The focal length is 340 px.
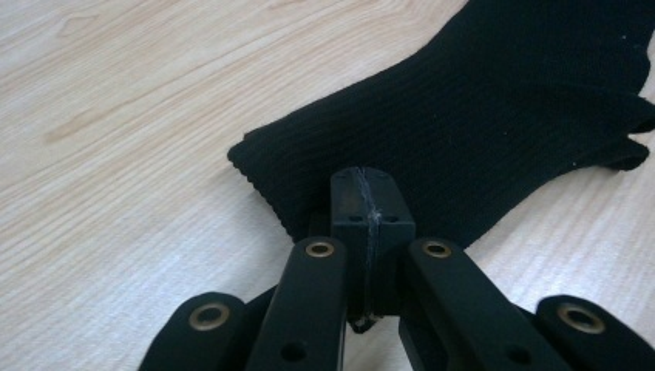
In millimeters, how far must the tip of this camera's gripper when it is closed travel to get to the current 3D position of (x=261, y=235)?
35

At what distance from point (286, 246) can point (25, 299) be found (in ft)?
0.283

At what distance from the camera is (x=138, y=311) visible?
0.107m

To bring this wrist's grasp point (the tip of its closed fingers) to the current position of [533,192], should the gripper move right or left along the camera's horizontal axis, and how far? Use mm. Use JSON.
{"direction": "right", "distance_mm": 62}

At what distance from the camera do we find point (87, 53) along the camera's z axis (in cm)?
15.9

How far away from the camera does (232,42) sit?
162 millimetres

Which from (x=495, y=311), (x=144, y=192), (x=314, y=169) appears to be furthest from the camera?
(x=144, y=192)

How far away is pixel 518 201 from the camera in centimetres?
10.8

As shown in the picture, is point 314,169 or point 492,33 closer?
point 314,169

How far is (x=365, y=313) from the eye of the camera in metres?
0.082

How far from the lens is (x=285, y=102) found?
5.74 inches

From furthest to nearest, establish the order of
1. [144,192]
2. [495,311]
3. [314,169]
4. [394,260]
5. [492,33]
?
[492,33]
[144,192]
[314,169]
[394,260]
[495,311]

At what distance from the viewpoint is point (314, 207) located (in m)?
0.099

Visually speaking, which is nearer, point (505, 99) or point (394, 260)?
point (394, 260)

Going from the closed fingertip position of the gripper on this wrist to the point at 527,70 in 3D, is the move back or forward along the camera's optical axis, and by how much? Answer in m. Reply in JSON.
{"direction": "forward", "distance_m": 0.026}

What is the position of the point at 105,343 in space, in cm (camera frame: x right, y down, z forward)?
(-6.9, 4.9, 10.3)

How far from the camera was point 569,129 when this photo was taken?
0.120m

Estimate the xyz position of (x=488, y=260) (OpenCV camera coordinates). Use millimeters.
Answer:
(54, 25, 113)

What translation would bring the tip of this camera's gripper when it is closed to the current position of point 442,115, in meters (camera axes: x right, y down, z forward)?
(0.032, -0.033, 0.008)

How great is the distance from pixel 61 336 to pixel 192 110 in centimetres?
9.2

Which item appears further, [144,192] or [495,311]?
[144,192]

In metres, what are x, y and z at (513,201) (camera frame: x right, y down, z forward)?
(0.059, 0.005, 0.107)

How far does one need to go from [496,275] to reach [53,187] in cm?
16.5

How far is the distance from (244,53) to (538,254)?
149 mm

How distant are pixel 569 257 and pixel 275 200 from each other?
0.103 m

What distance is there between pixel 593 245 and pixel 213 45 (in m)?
0.179

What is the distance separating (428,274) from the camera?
0.065 m
